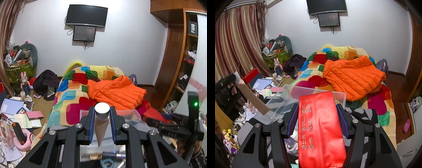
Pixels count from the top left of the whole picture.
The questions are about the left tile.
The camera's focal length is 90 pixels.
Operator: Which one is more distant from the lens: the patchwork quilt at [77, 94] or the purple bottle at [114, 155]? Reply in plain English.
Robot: Between the patchwork quilt at [77, 94] and the purple bottle at [114, 155], the more distant from the lens is the patchwork quilt.
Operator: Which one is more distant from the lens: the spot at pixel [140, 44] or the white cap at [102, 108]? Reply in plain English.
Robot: Between the spot at pixel [140, 44] and the white cap at [102, 108], the more distant from the lens is the spot at pixel [140, 44].
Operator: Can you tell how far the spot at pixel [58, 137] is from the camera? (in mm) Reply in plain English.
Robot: The z-distance from the camera to the spot at pixel [58, 137] is 64 millimetres.
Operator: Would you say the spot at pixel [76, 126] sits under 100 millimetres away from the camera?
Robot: Yes
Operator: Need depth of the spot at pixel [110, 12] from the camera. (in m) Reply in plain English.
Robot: Looking through the camera, the spot at pixel [110, 12] is about 1.336 metres away.
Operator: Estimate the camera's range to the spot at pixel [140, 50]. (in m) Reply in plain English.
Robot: The depth of the spot at pixel [140, 50] is 1.860 metres.
